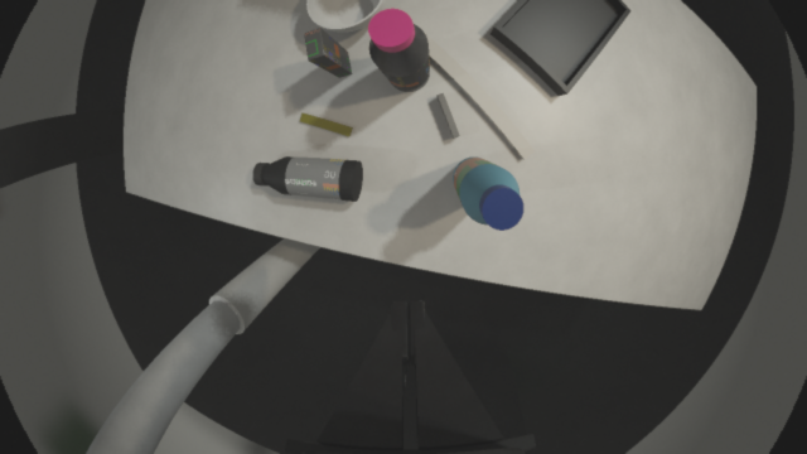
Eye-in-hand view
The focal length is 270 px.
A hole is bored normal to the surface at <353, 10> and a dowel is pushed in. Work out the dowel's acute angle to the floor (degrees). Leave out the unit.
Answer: 90
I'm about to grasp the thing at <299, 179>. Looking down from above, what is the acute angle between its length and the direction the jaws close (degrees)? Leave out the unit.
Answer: 7
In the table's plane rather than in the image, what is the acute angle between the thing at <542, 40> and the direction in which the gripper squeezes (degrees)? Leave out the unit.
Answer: 50
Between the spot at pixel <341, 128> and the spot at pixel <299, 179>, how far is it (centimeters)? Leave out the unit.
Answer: 7.9
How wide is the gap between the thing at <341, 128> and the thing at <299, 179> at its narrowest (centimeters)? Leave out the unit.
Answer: 2.9
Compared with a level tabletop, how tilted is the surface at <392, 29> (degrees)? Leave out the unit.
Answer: 0
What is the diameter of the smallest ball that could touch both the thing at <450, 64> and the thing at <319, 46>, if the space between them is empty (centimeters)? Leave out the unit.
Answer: 6.2
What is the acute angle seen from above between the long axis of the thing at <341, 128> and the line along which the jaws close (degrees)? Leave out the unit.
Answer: 21
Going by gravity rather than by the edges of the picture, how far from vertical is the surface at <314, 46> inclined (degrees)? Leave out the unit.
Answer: 90
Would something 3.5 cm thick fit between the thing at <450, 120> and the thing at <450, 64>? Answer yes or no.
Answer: no
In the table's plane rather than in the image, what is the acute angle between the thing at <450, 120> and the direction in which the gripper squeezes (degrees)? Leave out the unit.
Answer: 70
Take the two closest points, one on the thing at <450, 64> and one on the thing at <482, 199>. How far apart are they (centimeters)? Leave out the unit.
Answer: 3.4
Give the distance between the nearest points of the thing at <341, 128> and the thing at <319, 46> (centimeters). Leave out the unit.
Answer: 5.3
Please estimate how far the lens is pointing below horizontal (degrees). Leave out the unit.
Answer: 70
